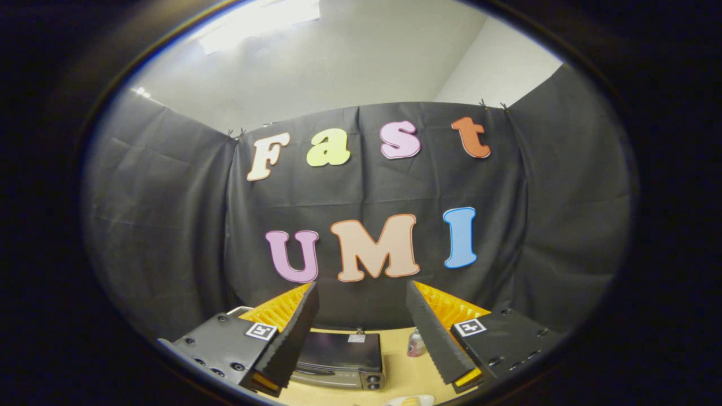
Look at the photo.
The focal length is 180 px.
Operator: How much distance separates the camera from pixel (259,133)?
a: 23.8 centimetres
b: 11.9 centimetres
c: 95.5 centimetres
d: 47.7 centimetres
Robot: c: 95.5 centimetres
Operator: I'd like the distance from the camera to pixel (432,83).
a: 91.6 centimetres
b: 155.3 centimetres
c: 31.9 centimetres
d: 54.1 centimetres
Robot: b: 155.3 centimetres
Operator: Estimate the distance from the camera to pixel (439,132).
a: 77.8 centimetres
b: 52.4 centimetres
Robot: a: 77.8 centimetres
Operator: How far is pixel (295,152) from where the picture was taken?
a: 86.6 centimetres
b: 191.6 centimetres
c: 128.8 centimetres
Robot: a: 86.6 centimetres
